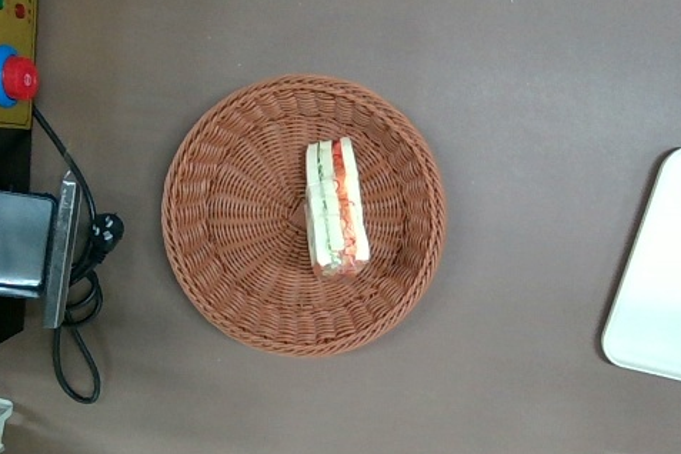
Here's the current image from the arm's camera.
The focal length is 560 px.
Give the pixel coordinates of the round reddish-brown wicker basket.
x=224, y=257
